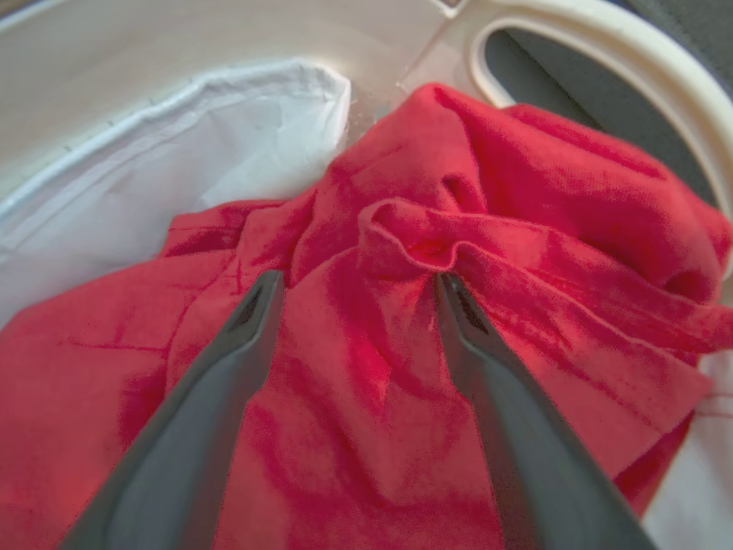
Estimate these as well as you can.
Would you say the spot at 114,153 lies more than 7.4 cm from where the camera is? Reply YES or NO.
YES
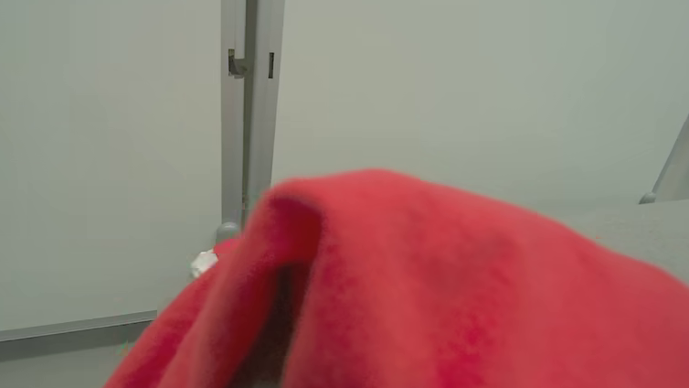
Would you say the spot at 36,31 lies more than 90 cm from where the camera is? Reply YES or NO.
NO
